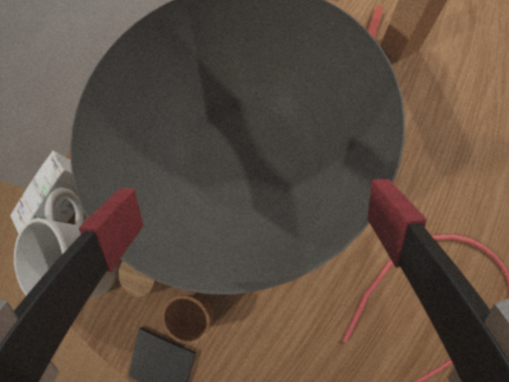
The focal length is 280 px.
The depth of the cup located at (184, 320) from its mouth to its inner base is 31 mm.
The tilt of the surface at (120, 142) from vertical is 28 degrees.
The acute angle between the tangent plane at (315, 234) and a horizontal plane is 63 degrees.
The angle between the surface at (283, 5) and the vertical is 12 degrees.
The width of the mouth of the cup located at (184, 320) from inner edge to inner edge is 41 mm.
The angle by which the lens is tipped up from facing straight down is 13 degrees.
